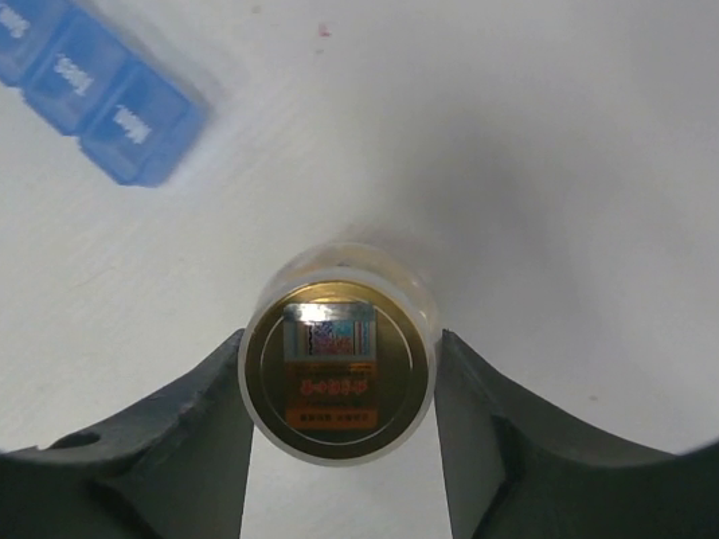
Q: the surface at x=507, y=3 vs the surface at x=445, y=416, which is further away
A: the surface at x=507, y=3
Q: If I'm looking through this camera, how far away is the surface at x=651, y=73? Report lengths in cm. No need to be exact.
A: 19 cm
Q: Please report the distance between the lens and the surface at x=226, y=118. Report lengths in cm. No need to be exact.
A: 20 cm
